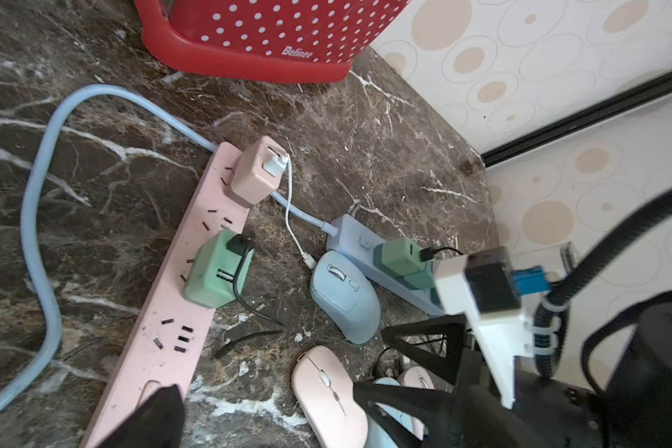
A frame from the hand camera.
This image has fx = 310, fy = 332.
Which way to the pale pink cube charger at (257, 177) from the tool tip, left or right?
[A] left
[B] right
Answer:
A
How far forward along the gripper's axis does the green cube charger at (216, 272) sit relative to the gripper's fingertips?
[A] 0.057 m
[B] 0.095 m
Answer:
B
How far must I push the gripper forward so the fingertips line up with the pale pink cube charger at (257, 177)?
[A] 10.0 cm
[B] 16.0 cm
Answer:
B
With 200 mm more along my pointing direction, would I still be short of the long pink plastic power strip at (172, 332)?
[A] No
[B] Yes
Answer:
A
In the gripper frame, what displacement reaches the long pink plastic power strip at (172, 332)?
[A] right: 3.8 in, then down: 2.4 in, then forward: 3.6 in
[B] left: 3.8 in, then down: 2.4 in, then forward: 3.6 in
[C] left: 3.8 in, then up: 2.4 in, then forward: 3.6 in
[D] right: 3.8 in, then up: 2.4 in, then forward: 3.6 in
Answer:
B
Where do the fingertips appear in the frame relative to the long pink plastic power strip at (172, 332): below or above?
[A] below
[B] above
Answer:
A
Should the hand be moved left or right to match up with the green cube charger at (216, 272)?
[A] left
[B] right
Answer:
A
